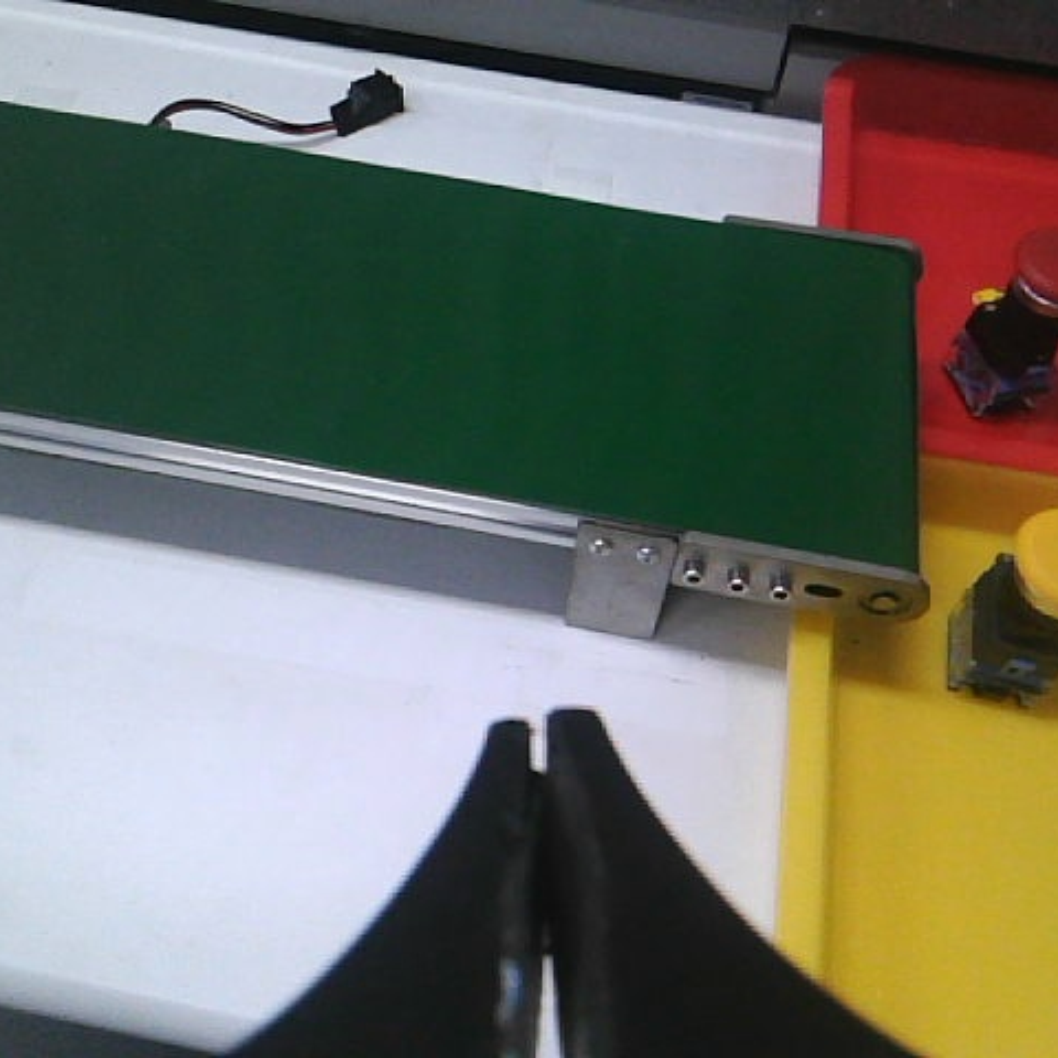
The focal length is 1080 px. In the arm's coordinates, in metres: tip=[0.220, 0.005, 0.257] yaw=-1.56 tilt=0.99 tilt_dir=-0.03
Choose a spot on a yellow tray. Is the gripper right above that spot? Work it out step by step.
Yellow tray: at (1015, 880)
Where the gripper would land: below the image
Error right in the image ≈ 0.161 m
Error up in the image ≈ 0.067 m
Image right, in the arm's axes = (cos(yaw), sin(yaw)) = (cos(-1.56), sin(-1.56)) = (0.011, -1.000)
Image up, in the arm's axes = (-sin(yaw), cos(yaw)) = (1.000, 0.011)
Move = error right * image right + error up * image up = 0.161 * (0.011, -1.000) + 0.067 * (1.000, 0.011) = (0.069, -0.160) m
New position = tip + move = (0.220, 0.005) + (0.069, -0.160) = (0.289, -0.155) m
Length of the move = sqrt(0.069^2 + (-0.160)^2) = 0.174 m
Lined up (within 0.02 m)? 0.174 >= 0.02, so no
